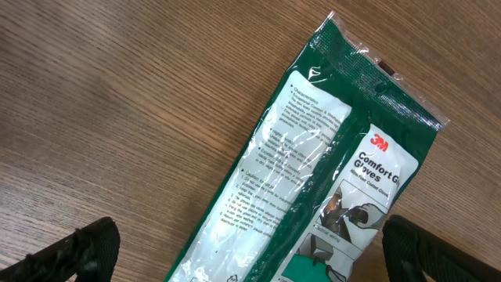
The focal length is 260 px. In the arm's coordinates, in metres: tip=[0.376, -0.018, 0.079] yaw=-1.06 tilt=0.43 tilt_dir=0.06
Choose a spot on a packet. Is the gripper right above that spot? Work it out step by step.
Packet: at (326, 167)
Where the gripper would land: (227, 183)
Error right in the image ≈ 0.072 m
Error up in the image ≈ 0.009 m
Image right, in the arm's axes = (cos(yaw), sin(yaw)) = (cos(-1.06), sin(-1.06)) = (0.489, -0.872)
Image up, in the arm's axes = (-sin(yaw), cos(yaw)) = (0.872, 0.489)
Move = error right · image right + error up · image up = 0.072 · (0.489, -0.872) + 0.009 · (0.872, 0.489) = (0.043, -0.058) m
New position = tip + move = (0.376, -0.018) + (0.043, -0.058) = (0.419, -0.076) m
Distance to move = √(0.043² + (-0.058)²) = 0.072 m
Lined up (within 0.02 m)? 0.072 ≥ 0.02, so no
